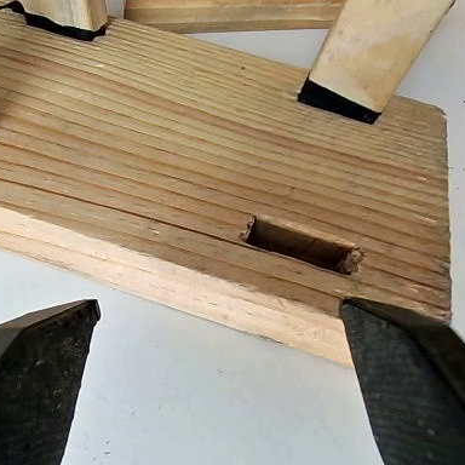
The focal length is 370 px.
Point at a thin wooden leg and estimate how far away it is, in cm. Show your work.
Location: (392, 12)
Edge pixels: (343, 9), (417, 55)
Span in pixels = sqrt((417 - 343)**2 + (55 - 9)**2) = 87 px
Real span ~ 3.5 cm
Depth = focal length * real span / span in pixels = 370 * 3.5 / 87 = 14.9 cm
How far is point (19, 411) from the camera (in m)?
0.064
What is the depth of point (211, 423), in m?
0.122
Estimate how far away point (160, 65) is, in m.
0.180
